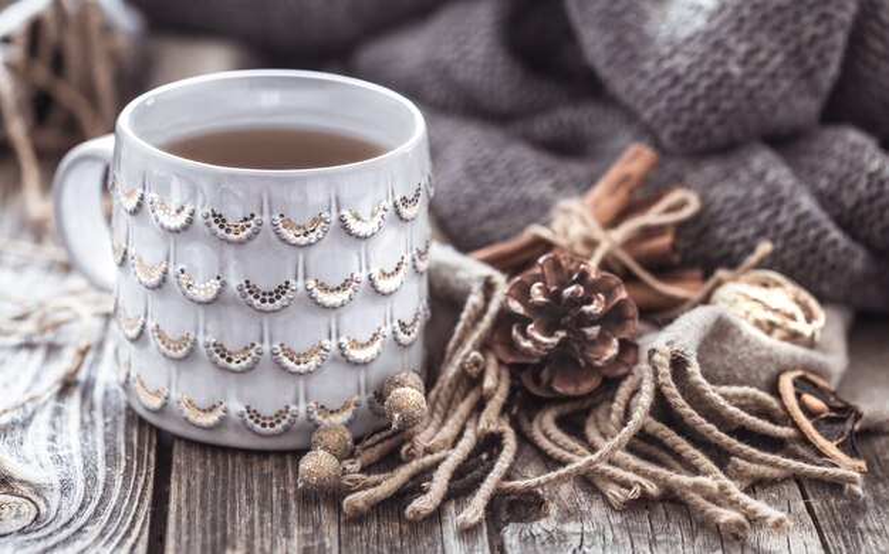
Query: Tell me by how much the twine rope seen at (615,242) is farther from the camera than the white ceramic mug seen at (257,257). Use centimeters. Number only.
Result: 8.5
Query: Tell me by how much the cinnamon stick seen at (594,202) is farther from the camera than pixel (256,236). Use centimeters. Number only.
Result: 10.6
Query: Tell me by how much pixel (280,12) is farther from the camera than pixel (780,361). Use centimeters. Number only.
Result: 15.9
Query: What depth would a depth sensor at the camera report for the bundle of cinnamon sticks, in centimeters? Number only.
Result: 55.3
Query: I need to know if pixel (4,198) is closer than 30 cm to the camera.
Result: No.
